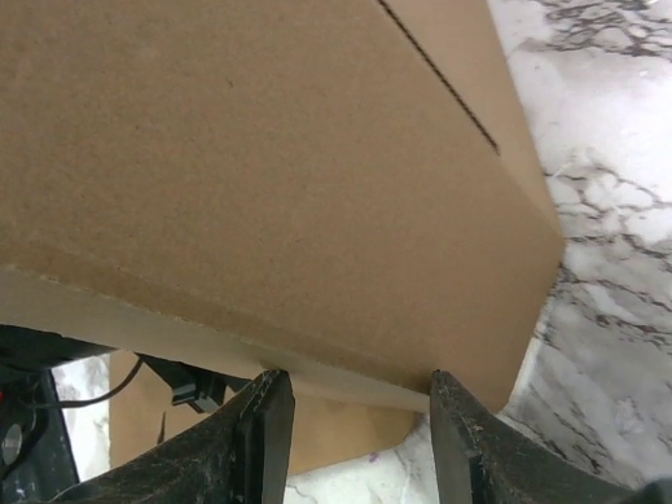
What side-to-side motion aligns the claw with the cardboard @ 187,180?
Left by 2.5 cm.
